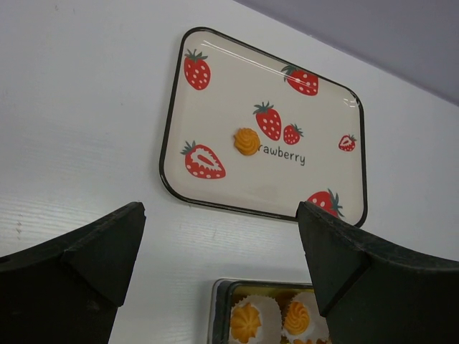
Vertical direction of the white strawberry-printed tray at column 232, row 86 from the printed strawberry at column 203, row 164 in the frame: up
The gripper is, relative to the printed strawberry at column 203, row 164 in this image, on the right.
